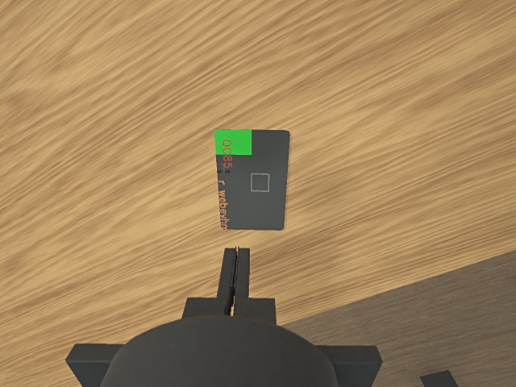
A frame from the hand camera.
Does the hand's line of travel pass the point at (188, 244) at a distance of 0.05m or less?
[A] Yes
[B] No
B
In this wrist-cam shot, is the point at (389, 30) right of the fingers?
[A] Yes
[B] No
A
Relative to the hand, does the point at (488, 181) fall on the left or right?
[A] right
[B] left
A
Determine the displacement, expressed in the gripper frame, that brings the fingertips to the card near (251, 177). Roughly is fine.
0.01m to the right; 0.01m up; 0.08m forward.
